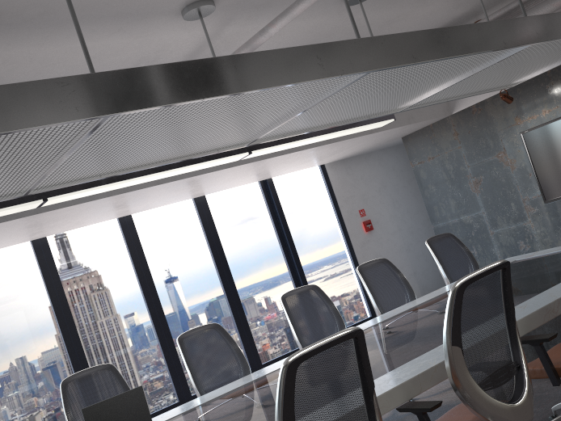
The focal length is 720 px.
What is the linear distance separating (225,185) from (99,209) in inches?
83.7

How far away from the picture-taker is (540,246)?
9.51 metres

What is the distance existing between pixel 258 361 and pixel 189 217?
2160mm

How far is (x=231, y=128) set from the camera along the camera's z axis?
4375 mm

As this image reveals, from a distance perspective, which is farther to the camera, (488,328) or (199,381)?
(199,381)

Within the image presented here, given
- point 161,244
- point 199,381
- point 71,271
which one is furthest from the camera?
point 161,244

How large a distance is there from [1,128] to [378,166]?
30.6 feet

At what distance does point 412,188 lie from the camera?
12.0 meters

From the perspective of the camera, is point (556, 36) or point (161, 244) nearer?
point (556, 36)

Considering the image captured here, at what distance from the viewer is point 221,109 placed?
12.4ft

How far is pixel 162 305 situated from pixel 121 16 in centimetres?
494

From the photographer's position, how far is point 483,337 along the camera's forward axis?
10.8 feet

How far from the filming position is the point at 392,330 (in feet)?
16.3

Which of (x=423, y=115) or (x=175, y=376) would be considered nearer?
(x=175, y=376)

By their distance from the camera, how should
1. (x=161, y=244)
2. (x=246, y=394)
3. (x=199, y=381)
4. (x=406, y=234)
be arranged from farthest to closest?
(x=406, y=234), (x=161, y=244), (x=199, y=381), (x=246, y=394)

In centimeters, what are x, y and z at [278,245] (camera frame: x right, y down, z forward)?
(-3, 50, 1032)

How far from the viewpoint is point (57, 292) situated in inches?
328

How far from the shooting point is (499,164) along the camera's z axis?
382 inches

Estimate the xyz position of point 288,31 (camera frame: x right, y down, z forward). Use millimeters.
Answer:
(73, -1602, 6521)

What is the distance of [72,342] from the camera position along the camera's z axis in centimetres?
827

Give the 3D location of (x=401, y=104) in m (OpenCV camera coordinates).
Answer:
(0.97, -0.85, 5.86)

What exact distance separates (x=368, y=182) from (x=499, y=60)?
20.6 ft

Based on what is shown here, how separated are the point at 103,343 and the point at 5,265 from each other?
1.47m
